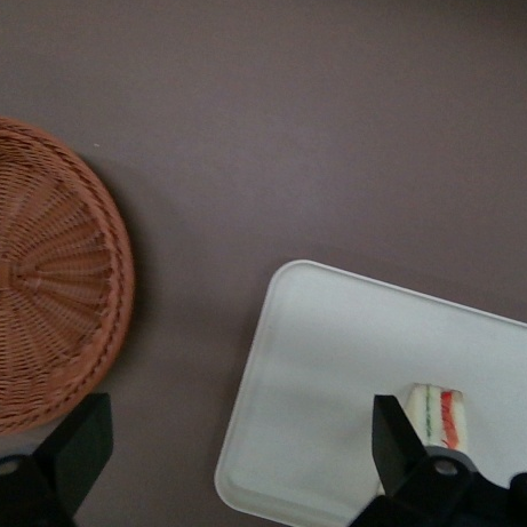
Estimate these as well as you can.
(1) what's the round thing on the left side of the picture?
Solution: a woven wicker basket
(2) Tell me the along-axis distance from the gripper's tips to the tray near [333, 357]. (Unit: centimetres)
Solution: About 27.3 centimetres
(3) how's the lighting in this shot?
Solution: it's fairly dim and soft, with the top corners darker than the rest.
(4) Which direction, up or down in its own view, must the hand go to point right at the sandwich near [442, 414]?
Solution: Down
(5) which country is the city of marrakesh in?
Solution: marrakesh is in morocco.
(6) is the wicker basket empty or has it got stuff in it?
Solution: looks empty
(7) So is the sandwich near [442, 414] left of the fingers, or right of them?
Solution: Right
